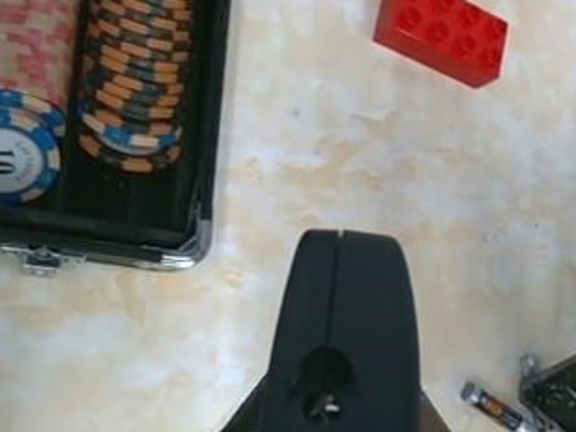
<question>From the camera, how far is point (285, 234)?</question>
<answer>0.36 m</answer>
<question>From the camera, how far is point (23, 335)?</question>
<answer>0.31 m</answer>
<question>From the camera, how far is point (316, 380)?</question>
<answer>0.07 m</answer>
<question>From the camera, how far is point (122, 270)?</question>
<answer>0.33 m</answer>
